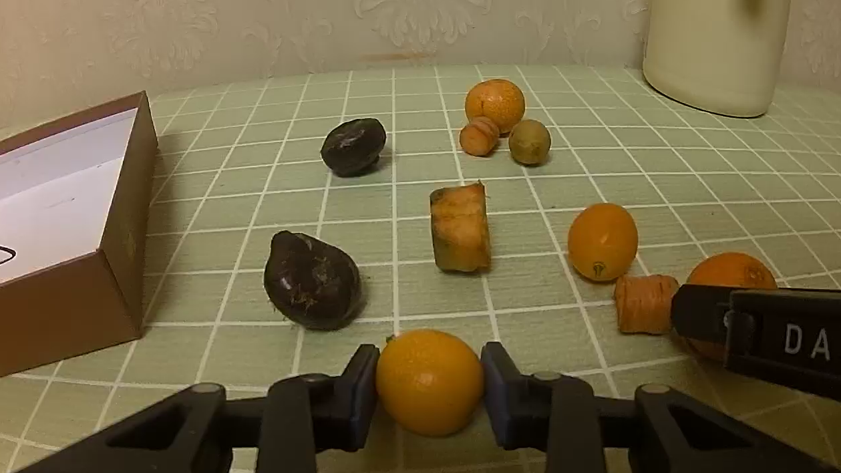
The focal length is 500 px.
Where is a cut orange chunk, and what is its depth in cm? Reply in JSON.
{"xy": [459, 229], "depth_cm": 19.4}
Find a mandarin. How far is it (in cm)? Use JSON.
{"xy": [495, 103], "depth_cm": 29.9}
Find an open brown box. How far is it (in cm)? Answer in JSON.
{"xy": [31, 226], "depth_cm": 24.6}
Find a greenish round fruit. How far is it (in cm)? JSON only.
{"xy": [530, 141], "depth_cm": 27.2}
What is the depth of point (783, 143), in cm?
32.7
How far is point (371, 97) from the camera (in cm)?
37.8
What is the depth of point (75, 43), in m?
0.40
